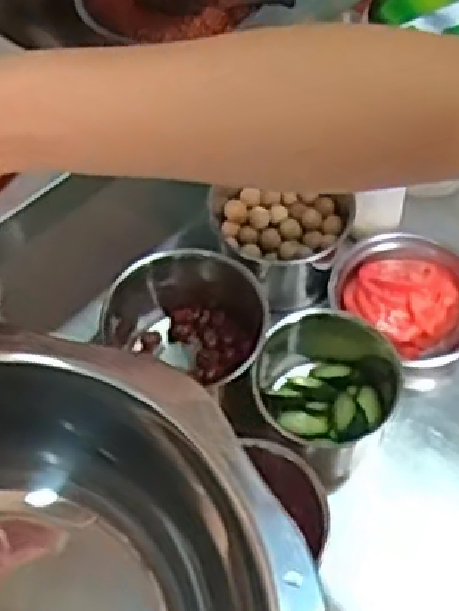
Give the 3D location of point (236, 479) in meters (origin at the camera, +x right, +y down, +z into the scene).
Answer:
(0.005, 0.094, 0.493)

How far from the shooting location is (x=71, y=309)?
104.9cm

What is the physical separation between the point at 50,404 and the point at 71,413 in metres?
0.014

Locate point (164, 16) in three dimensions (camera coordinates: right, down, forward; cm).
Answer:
(-5.7, -24.8, 71.0)

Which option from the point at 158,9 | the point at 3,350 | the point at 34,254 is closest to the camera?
the point at 3,350

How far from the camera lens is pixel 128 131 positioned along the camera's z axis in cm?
43.0

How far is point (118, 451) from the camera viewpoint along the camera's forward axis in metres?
0.519

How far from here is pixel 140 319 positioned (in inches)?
37.52

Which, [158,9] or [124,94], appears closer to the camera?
[124,94]

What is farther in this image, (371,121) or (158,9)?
(158,9)

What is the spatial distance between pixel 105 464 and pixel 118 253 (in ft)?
1.761

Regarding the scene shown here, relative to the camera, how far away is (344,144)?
42.4cm

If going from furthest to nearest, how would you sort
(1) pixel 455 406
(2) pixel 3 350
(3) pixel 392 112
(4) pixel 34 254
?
(4) pixel 34 254, (1) pixel 455 406, (2) pixel 3 350, (3) pixel 392 112

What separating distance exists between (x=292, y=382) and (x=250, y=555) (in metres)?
0.393

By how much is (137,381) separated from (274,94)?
19.6 centimetres

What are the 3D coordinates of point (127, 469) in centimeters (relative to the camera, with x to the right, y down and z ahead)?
(-5.8, 9.2, 52.1)

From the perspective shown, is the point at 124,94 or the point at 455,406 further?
the point at 455,406

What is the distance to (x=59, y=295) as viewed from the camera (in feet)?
3.415

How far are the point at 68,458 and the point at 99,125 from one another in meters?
0.207

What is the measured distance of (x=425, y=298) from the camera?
89.2cm

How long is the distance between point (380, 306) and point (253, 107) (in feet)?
1.643

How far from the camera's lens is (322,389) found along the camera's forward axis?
2.791 feet

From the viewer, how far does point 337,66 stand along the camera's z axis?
0.408 meters
